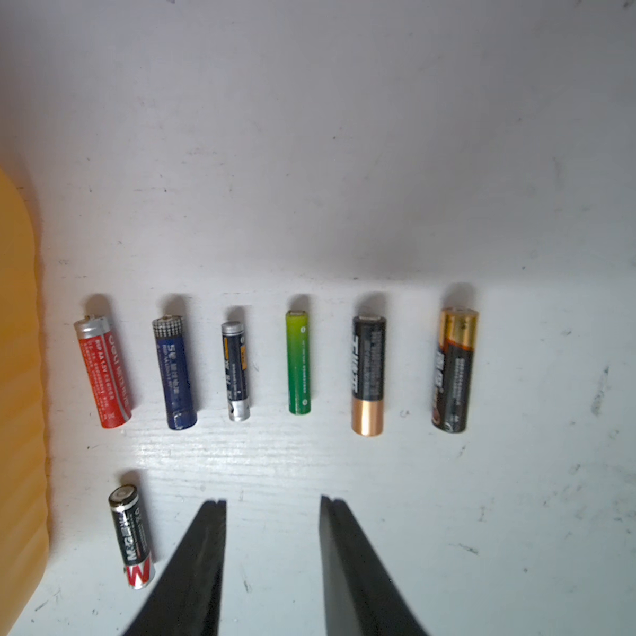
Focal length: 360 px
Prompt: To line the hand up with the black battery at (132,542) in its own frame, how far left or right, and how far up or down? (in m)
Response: Move 0.067 metres to the left and 0.082 metres down.

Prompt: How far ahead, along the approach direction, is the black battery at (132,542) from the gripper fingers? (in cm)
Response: That'd be 4.6 centimetres.

